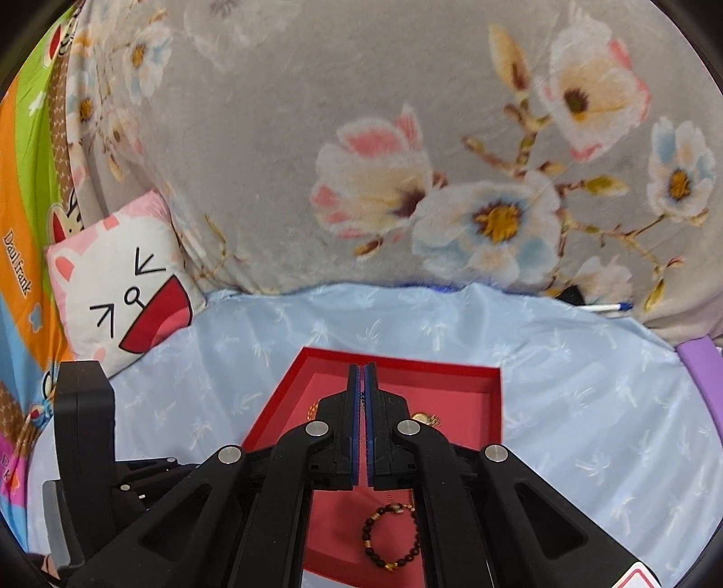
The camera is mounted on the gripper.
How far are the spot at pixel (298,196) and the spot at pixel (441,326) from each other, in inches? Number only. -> 10.9
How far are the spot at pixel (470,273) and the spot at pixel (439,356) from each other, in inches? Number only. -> 5.9
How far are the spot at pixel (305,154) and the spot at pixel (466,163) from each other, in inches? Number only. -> 8.2
